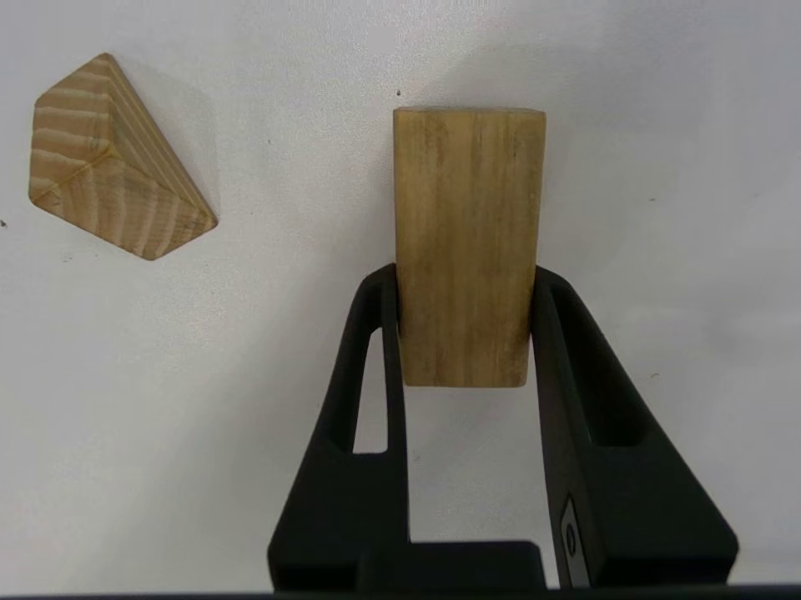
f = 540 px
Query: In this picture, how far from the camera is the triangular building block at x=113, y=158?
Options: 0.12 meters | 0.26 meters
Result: 0.12 meters
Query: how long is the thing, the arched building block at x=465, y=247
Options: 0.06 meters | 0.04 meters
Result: 0.06 meters
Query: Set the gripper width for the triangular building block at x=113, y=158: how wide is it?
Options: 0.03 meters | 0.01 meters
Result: 0.03 meters
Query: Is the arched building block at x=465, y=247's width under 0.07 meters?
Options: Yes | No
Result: Yes
